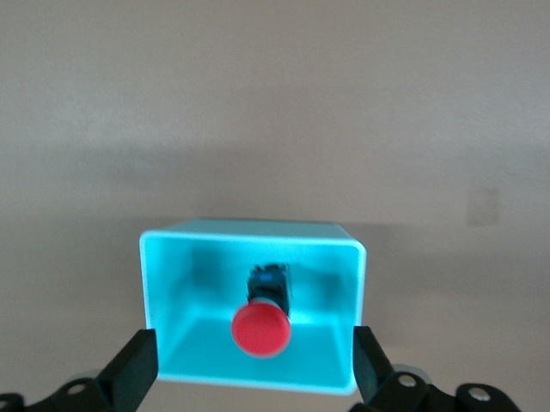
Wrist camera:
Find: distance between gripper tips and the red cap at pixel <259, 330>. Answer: Approx. 2.2 inches
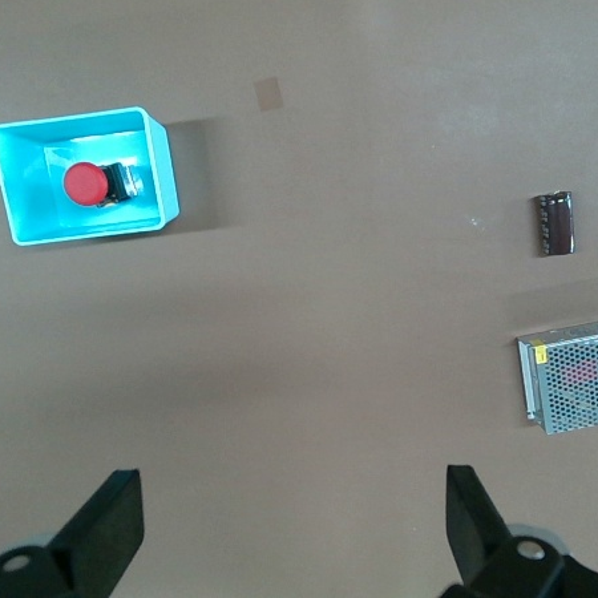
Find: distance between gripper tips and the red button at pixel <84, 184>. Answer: Approx. 15.5 inches
